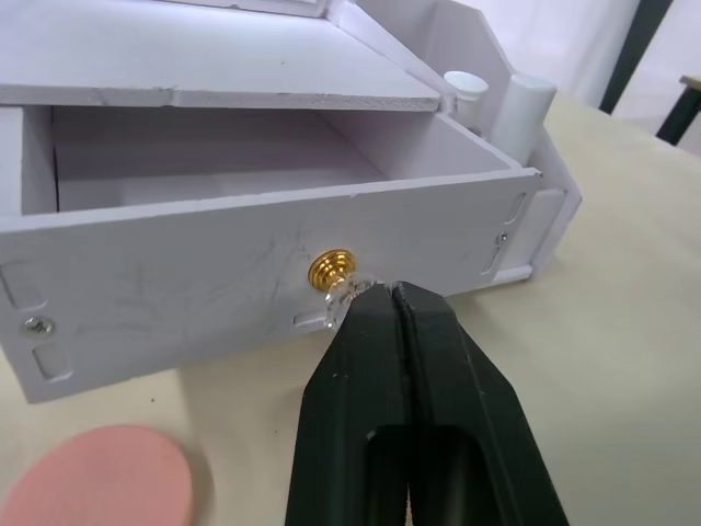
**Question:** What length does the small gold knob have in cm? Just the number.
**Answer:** 1.3

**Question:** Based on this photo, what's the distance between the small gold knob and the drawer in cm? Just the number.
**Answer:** 2.0

